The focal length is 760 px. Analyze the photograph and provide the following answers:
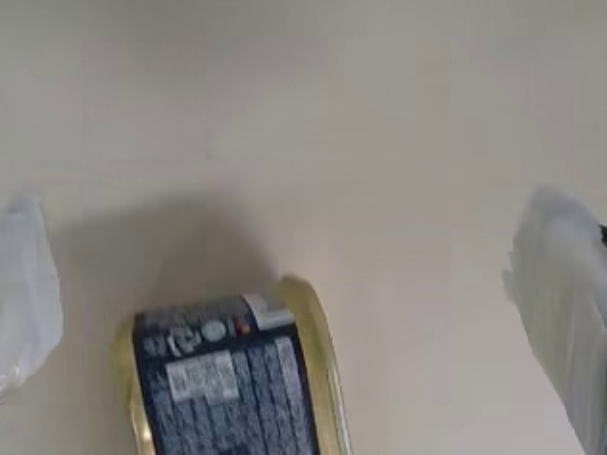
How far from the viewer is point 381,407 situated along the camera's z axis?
0.246 metres

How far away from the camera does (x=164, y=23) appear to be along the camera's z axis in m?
0.216

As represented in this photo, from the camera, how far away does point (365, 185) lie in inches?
9.35

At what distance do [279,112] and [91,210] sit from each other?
0.202 ft

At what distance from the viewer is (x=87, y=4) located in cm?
21.0

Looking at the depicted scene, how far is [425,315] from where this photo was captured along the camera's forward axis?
247mm

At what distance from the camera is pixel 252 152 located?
0.226 m

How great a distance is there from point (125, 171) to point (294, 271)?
5.9 cm

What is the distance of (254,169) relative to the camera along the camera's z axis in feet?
0.745

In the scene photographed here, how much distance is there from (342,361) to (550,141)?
10.3cm

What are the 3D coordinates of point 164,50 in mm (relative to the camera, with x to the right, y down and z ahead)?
(-39, -50, 217)

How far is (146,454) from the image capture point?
181 millimetres

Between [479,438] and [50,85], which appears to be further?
[479,438]

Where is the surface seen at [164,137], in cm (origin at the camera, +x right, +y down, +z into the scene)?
(-4.0, -2.6, 21.9)

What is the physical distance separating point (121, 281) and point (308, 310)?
0.061 meters

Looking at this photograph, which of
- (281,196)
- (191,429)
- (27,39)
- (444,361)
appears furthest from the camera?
(444,361)

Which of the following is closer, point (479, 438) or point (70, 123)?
point (70, 123)

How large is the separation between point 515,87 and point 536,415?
4.53 inches

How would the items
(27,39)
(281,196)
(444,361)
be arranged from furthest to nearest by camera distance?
(444,361)
(281,196)
(27,39)

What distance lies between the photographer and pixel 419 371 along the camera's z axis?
249 mm

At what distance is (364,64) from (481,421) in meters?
0.127

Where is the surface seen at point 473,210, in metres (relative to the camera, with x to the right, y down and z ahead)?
(0.056, -0.006, 0.249)

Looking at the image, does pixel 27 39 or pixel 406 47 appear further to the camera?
pixel 406 47
